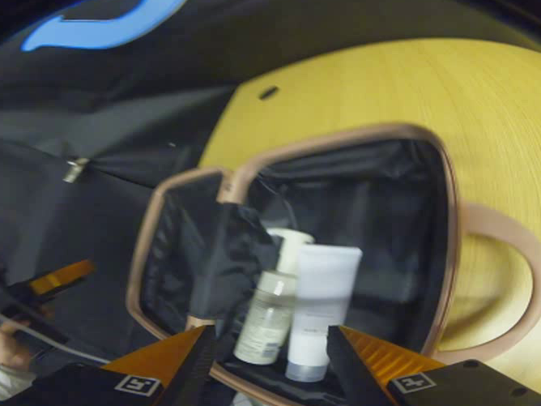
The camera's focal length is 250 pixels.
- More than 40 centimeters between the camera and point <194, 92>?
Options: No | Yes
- Yes
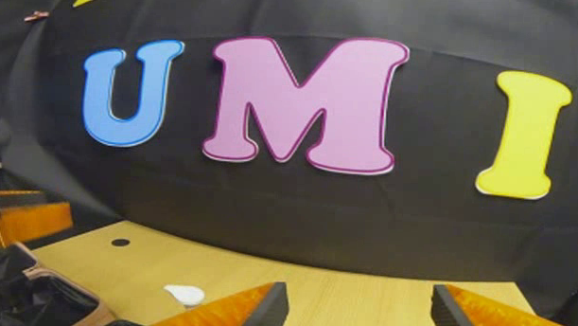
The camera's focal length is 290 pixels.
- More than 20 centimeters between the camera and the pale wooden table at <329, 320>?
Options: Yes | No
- Yes
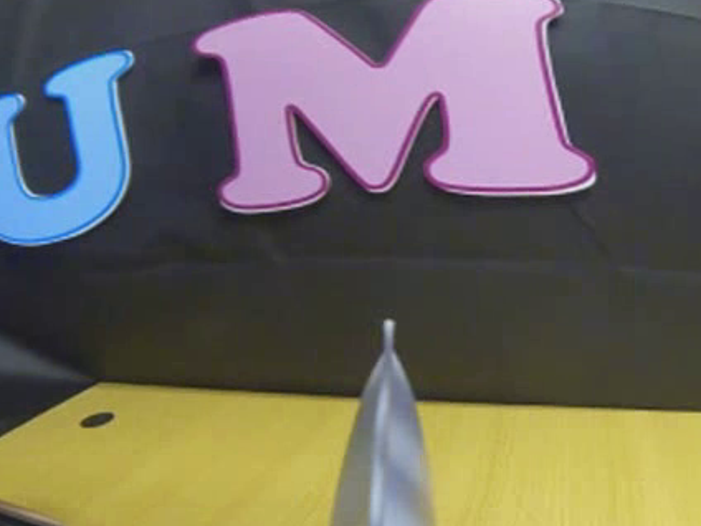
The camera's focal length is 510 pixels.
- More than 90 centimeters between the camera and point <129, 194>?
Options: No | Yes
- No
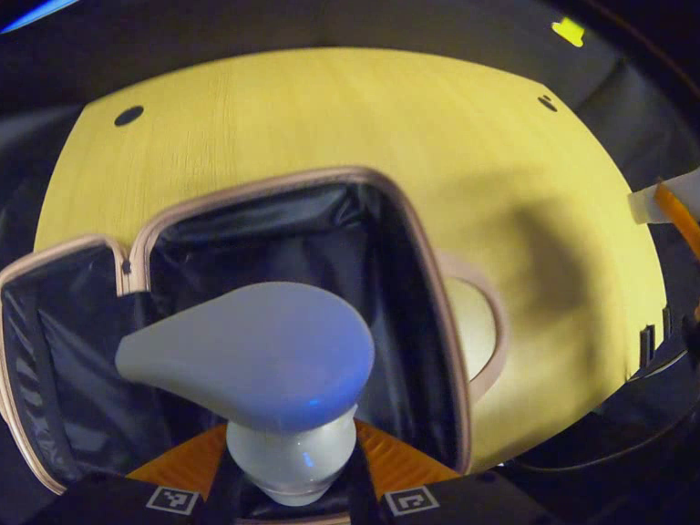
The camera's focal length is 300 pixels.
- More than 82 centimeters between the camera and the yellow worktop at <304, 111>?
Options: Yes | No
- No
